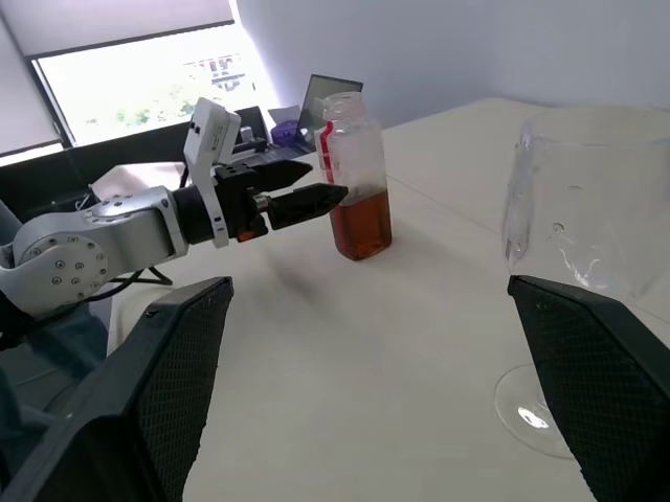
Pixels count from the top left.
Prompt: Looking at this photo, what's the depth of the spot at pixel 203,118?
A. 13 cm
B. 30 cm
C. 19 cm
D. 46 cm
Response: B

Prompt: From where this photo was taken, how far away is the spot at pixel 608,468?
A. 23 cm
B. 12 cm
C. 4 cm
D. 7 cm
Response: D

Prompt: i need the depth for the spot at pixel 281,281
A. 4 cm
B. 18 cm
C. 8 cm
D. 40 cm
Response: D

